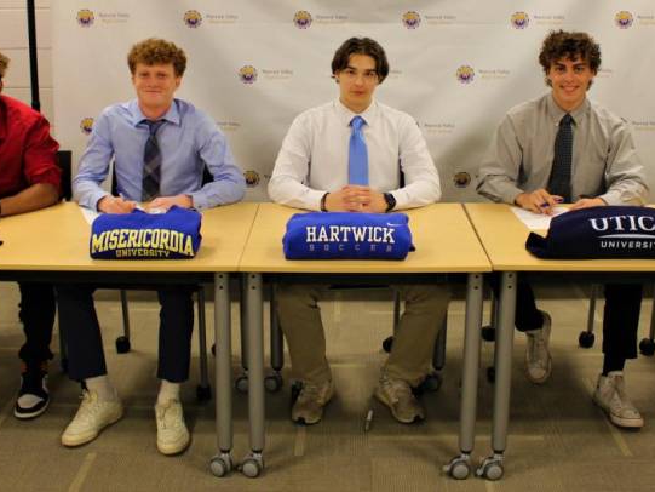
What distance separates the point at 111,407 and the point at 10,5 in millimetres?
2181

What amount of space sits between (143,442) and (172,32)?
6.12 feet

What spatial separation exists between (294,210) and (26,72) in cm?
191

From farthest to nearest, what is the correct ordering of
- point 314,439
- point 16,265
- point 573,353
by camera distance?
1. point 573,353
2. point 314,439
3. point 16,265

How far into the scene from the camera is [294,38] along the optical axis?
3.69 metres

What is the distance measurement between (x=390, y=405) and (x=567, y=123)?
1110 mm

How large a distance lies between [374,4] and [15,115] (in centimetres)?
158

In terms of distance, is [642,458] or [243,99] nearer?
[642,458]

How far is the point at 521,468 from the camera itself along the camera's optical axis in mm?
2409

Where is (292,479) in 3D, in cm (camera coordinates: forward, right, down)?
(236, -10, 63)

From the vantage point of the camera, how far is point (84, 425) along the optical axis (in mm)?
2566

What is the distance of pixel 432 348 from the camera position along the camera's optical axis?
2672mm

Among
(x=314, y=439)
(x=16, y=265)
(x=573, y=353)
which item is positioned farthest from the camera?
(x=573, y=353)

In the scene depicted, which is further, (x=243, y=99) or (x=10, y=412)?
(x=243, y=99)

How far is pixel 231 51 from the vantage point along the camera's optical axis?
145 inches

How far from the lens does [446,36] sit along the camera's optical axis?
366 cm

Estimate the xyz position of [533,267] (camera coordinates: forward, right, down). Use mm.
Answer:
(2165, 517, 53)

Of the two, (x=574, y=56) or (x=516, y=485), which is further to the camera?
(x=574, y=56)

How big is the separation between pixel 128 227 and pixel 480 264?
898mm

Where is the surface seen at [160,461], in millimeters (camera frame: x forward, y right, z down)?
(2462, -471, 607)

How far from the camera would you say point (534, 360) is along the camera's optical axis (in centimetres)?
298

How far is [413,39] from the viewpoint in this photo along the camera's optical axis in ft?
12.0

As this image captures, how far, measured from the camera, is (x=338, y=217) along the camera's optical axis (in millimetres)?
2260
